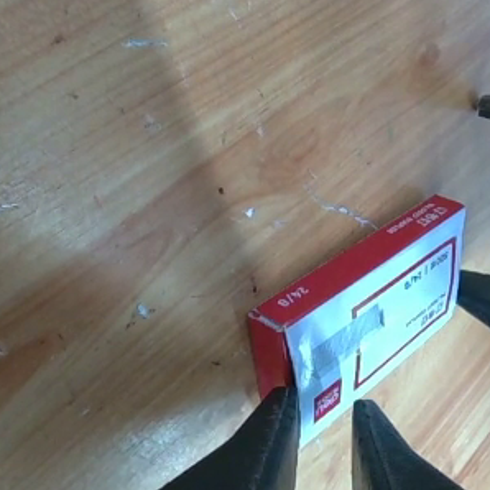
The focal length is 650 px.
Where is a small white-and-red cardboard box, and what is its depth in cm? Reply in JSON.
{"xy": [337, 331], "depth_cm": 15.0}
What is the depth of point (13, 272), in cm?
9.7
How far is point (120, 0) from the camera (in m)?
0.09
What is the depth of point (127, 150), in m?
0.10
